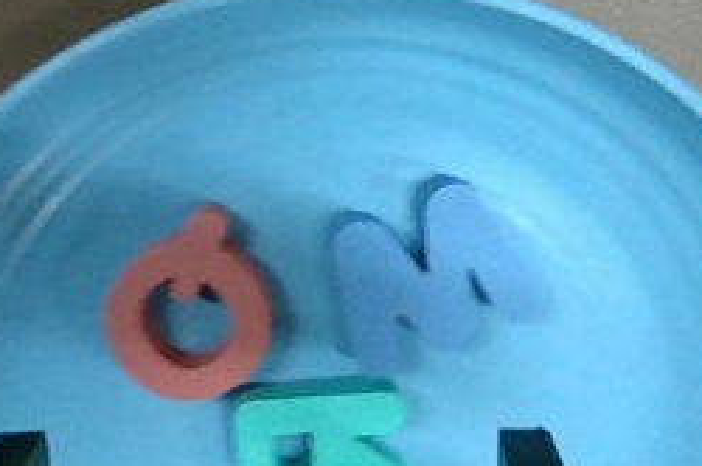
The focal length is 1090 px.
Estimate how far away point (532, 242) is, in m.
0.215
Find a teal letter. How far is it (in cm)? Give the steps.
Location: (304, 447)
Opposite edges: (237, 452), (375, 440)
Span in pixels = sqrt((375 - 237)^2 + (452 - 440)^2) = 139 px
True span: about 2.7 cm
Distance = focal length * true span / span in pixels = 1090 * 2.7 / 139 = 21.2 cm
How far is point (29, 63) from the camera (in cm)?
21.2
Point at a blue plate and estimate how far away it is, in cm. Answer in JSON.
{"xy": [692, 366], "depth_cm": 21.7}
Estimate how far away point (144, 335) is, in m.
0.209
